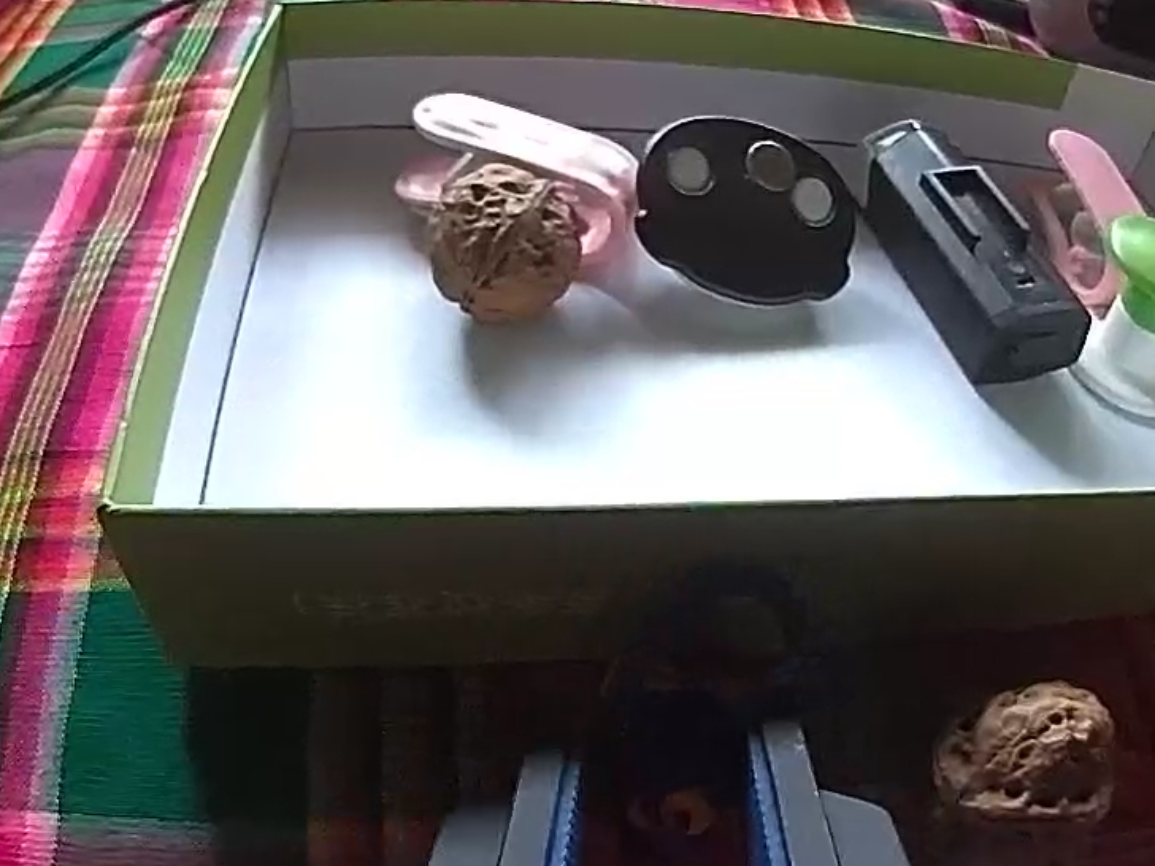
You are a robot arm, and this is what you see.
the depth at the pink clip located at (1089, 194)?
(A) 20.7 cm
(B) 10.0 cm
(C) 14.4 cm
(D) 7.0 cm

(A) 20.7 cm

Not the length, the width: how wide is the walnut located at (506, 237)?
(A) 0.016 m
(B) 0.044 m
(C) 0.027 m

(C) 0.027 m

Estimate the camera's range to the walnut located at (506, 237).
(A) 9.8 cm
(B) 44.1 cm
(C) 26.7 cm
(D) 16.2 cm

(D) 16.2 cm

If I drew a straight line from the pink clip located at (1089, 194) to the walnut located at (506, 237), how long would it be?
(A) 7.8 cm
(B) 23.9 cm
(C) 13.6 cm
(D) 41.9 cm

(C) 13.6 cm

